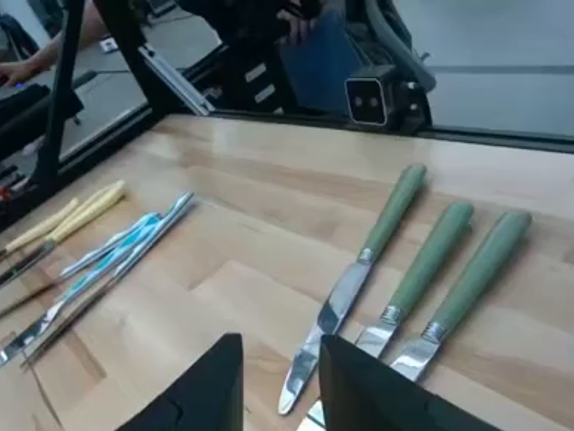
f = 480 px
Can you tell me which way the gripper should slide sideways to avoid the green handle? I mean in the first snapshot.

Left.

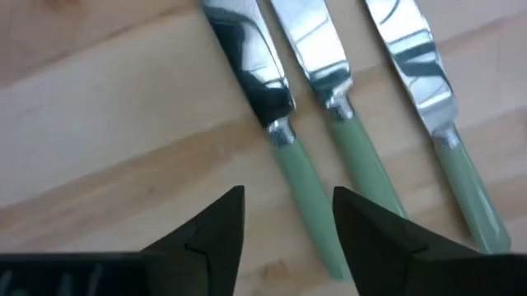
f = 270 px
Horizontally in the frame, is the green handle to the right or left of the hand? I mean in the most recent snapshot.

Right.

